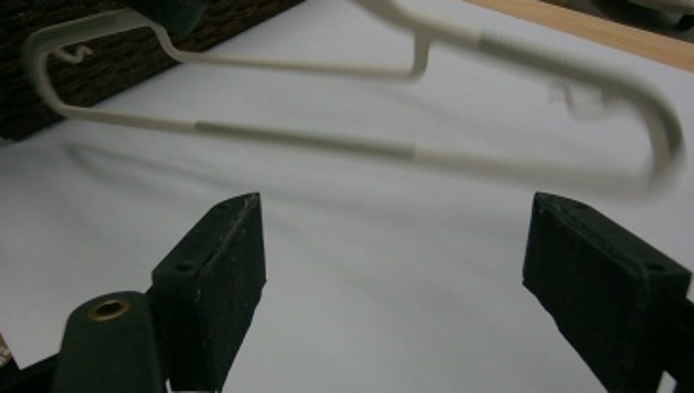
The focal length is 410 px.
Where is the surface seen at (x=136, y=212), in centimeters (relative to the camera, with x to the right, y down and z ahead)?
(-14.4, 1.1, 28.6)

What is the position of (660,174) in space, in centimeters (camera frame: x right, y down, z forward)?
(21.4, -1.5, 27.1)

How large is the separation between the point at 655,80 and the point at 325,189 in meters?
0.30

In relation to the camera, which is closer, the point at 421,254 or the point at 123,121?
the point at 421,254

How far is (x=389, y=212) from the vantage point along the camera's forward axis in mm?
271

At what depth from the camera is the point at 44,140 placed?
1.127 ft

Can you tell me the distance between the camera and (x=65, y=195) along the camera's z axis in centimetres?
30.1

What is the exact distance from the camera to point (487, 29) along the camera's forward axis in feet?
1.35

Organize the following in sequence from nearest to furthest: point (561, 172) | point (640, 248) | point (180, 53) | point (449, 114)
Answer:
point (640, 248) → point (561, 172) → point (449, 114) → point (180, 53)

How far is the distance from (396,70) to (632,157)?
201 millimetres

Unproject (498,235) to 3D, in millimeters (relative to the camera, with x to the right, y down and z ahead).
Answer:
(95, 24, 252)

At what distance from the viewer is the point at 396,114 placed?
0.34 meters

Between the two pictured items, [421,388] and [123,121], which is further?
[123,121]

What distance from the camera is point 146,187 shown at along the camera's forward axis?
30.0cm

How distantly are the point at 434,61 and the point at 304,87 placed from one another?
125 mm

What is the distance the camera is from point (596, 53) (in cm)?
37.4

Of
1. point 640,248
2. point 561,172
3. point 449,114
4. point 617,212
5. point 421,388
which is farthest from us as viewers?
point 449,114

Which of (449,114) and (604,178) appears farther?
(449,114)

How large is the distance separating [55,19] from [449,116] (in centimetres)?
31.4

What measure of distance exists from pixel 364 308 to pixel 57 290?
184 millimetres

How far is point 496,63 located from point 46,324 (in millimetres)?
391

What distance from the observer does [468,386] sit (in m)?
0.20

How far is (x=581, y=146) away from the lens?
0.30 m
